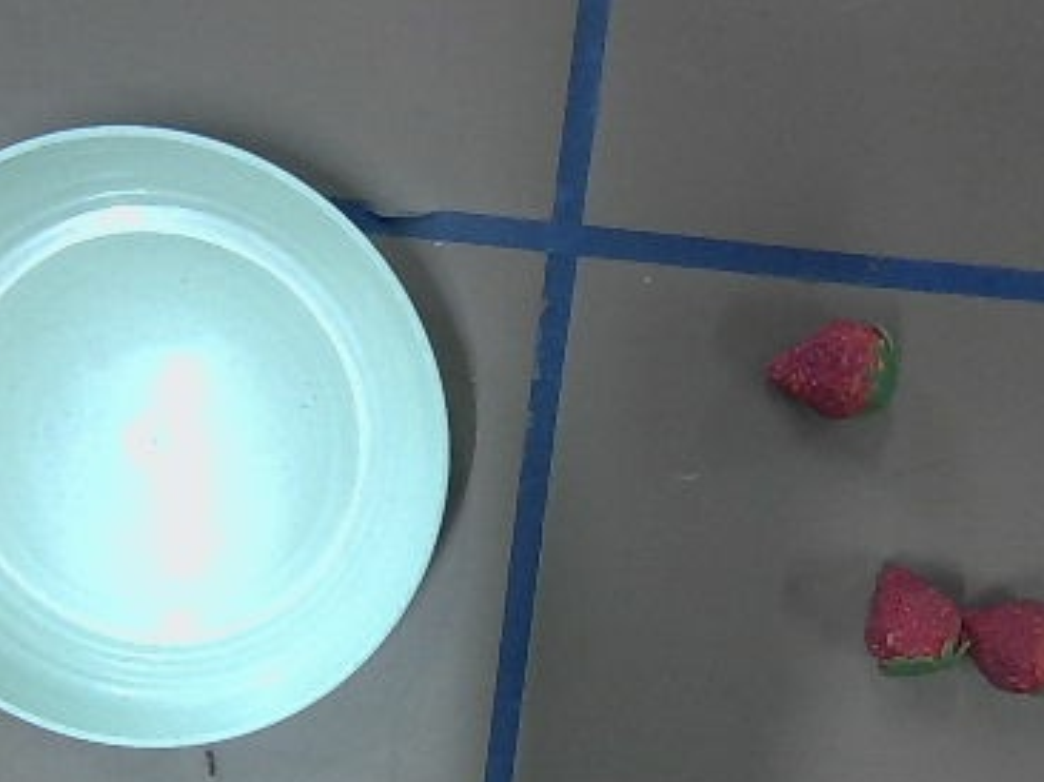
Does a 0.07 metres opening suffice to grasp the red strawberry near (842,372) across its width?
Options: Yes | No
Yes
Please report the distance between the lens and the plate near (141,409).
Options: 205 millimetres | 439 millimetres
439 millimetres
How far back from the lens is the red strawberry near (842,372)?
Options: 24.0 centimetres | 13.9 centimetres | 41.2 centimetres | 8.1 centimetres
41.2 centimetres
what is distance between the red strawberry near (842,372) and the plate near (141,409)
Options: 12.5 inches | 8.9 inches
8.9 inches
